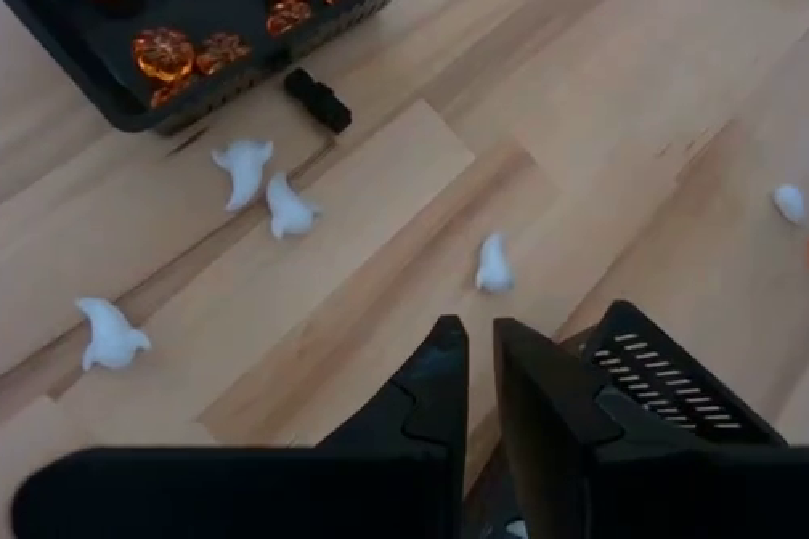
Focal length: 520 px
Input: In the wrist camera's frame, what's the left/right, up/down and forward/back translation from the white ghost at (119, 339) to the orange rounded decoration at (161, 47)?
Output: Right: 0.4 cm; up: 12.0 cm; forward: 2.1 cm
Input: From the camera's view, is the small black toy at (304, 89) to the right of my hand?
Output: No
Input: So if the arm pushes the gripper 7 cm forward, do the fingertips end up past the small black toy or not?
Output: No
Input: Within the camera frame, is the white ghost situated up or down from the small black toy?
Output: Down
